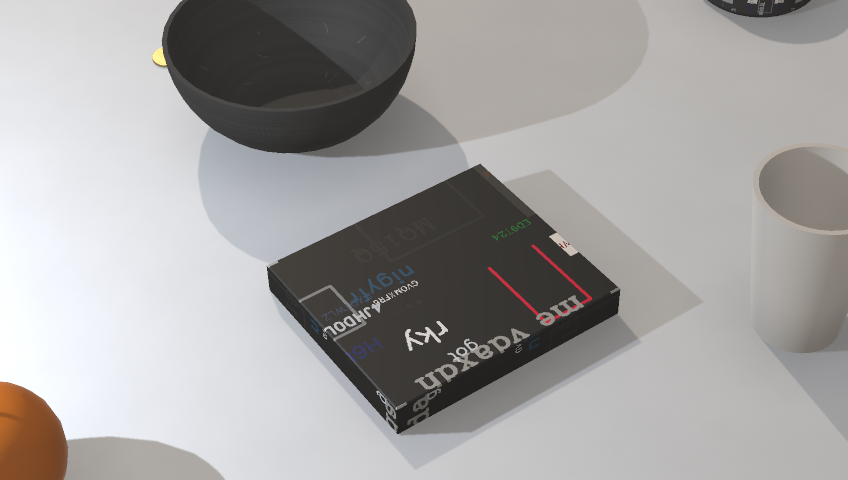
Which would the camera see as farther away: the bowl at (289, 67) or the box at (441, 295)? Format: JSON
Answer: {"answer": "bowl"}
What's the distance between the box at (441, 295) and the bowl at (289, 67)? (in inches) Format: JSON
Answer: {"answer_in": 9.5}
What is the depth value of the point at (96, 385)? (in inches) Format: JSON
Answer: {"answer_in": 33.1}
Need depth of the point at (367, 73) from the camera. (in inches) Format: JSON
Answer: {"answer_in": 39.7}
